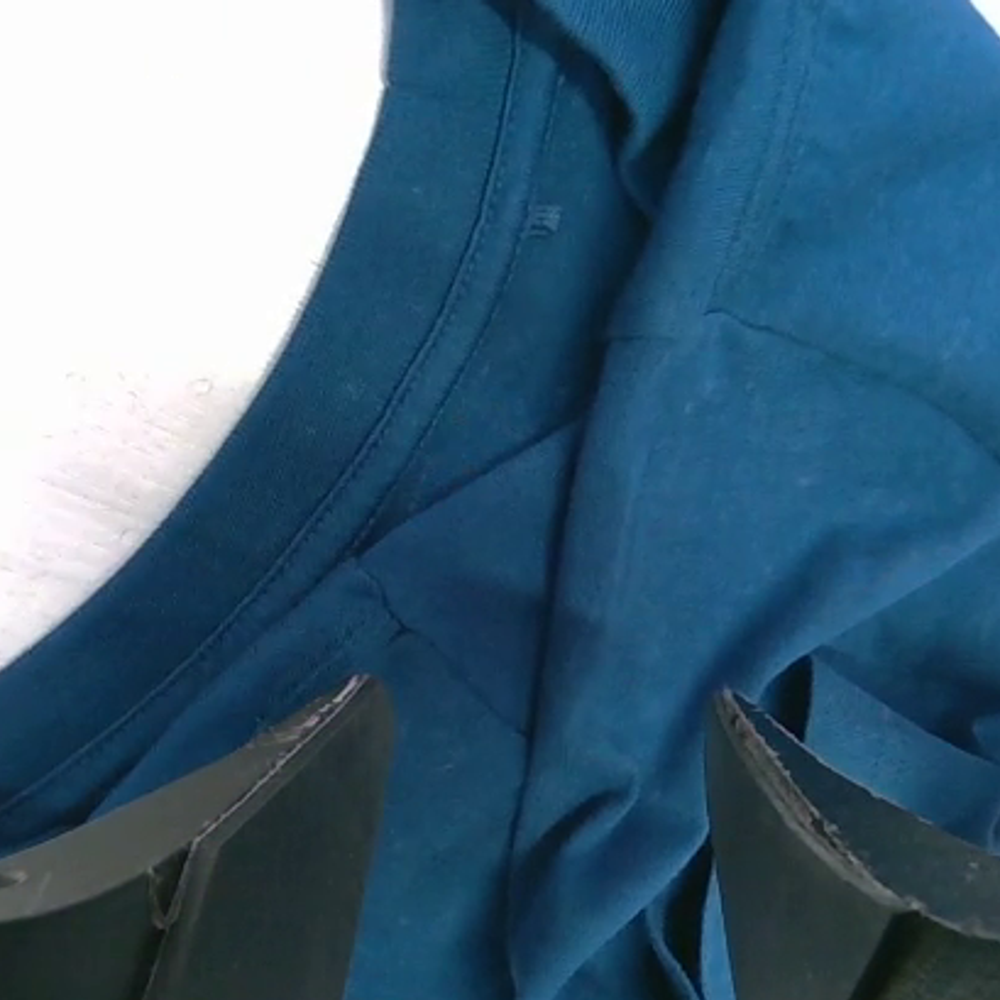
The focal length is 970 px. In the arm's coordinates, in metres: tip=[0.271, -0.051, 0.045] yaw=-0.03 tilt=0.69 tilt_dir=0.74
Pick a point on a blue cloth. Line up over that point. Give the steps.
Blue cloth: pixel (702, 372)
Spot straight below the gripper: (478, 646)
Error right in the picture: about 0.041 m
Error up in the picture: about 0.045 m
Picture right, in the arm's axes = (cos(yaw), sin(yaw)) = (cos(-0.03), sin(-0.03)) = (1.000, -0.030)
Picture up, in the arm's axes = (-sin(yaw), cos(yaw)) = (0.030, 1.000)
Move = error right * picture right + error up * picture up = 0.041 * (1.000, -0.030) + 0.045 * (0.030, 1.000) = (0.042, 0.044) m
Goal = tip + move = (0.271, -0.051) + (0.042, 0.044) = (0.313, -0.007) m
Length of the move = sqrt(0.042^2 + 0.044^2) = 0.061 m
Lined up before the move (within 0.02 m)? 0.061 >= 0.02, so no
